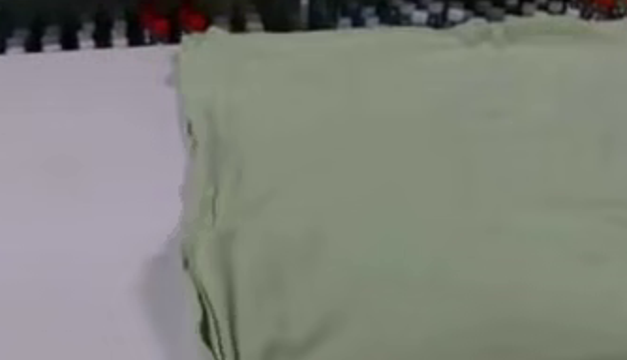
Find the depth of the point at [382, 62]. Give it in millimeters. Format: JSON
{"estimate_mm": 541}
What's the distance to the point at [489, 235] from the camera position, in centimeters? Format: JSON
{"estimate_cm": 35}
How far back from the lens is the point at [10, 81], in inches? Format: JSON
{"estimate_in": 19}
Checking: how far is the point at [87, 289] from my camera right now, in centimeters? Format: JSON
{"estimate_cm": 29}
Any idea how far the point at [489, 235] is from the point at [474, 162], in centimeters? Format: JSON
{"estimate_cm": 8}
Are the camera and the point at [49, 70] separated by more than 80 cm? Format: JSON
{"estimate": false}
